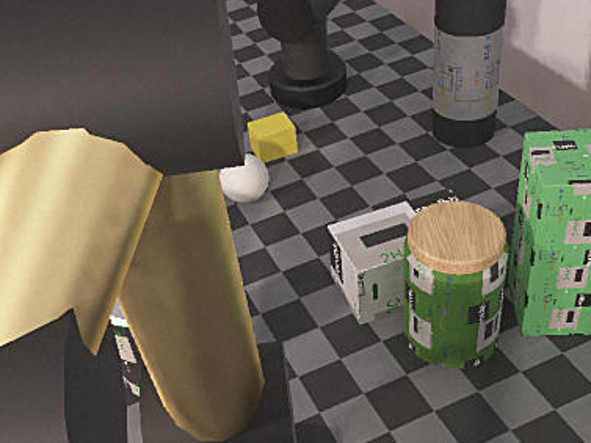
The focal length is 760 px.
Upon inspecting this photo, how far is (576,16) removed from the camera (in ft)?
3.764

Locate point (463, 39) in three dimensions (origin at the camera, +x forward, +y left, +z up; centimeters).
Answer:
(85.3, -18.3, 20.0)

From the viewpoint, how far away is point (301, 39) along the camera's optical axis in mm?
979

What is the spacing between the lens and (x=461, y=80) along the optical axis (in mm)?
887

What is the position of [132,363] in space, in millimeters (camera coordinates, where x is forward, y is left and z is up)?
(668, 144, -126)

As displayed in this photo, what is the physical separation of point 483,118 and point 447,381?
36.0 centimetres

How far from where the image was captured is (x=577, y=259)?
2.162 ft

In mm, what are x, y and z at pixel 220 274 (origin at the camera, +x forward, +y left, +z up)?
(375, 37, -26)

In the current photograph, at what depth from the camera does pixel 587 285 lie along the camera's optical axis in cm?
67.9

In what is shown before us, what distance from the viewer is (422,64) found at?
110.3cm

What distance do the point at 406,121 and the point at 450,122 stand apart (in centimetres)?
8.3

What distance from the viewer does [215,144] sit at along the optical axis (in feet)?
0.911

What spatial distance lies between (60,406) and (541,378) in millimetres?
535

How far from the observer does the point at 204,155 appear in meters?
0.282

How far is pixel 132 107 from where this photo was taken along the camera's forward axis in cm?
26.2
